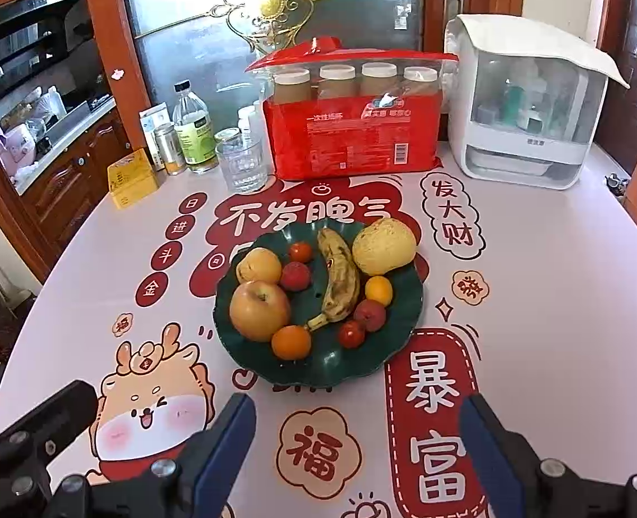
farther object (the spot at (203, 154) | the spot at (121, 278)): the spot at (203, 154)
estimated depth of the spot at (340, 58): 465 millimetres
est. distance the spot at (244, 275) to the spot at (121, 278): 251 millimetres
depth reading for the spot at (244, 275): 386 millimetres
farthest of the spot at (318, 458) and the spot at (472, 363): the spot at (472, 363)
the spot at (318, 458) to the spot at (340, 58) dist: 528 millimetres
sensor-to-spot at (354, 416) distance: 301 millimetres
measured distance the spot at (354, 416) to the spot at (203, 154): 575 millimetres
